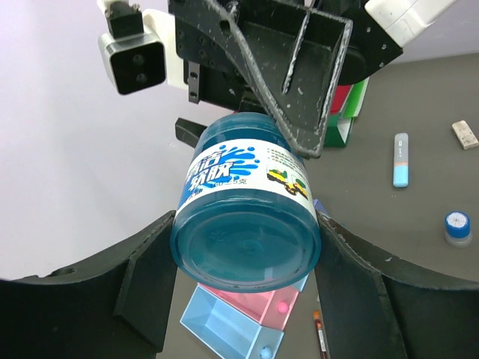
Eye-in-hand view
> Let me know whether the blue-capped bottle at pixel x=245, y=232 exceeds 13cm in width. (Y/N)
N
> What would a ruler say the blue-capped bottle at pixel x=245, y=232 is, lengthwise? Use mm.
~83mm
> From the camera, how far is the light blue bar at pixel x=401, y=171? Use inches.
~20.0in
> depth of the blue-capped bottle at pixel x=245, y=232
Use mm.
~111mm
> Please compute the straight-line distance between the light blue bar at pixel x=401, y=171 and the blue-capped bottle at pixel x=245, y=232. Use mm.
~484mm
